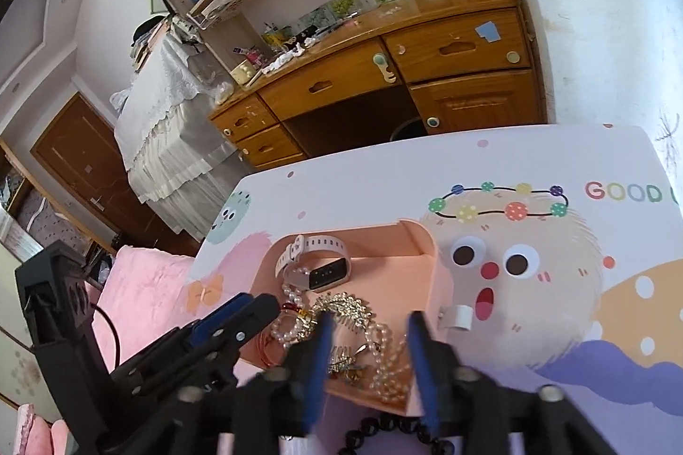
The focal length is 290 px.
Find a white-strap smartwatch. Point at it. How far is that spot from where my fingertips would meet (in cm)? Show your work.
Where the fingertips would meet: at (372, 322), depth ~ 12.9 cm
White-strap smartwatch: at (335, 273), depth ~ 27.0 cm
Ahead = object depth - fingertip depth = 27.0 - 12.9 = 14.1 cm
Right of the fingertips ~ -3.3 cm
Down from the fingertips ~ -0.8 cm
Straight-line distance = sqrt(ahead**2 + right**2 + down**2) = sqrt(14.1**2 + (-3.3)**2 + (-0.8)**2) = 14.5 cm
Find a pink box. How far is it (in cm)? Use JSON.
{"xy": [398, 273], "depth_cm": 24.8}
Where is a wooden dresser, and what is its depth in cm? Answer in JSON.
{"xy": [448, 56], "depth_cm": 57.3}
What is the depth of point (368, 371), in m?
0.207
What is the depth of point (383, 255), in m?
0.262
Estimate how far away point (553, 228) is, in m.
0.201
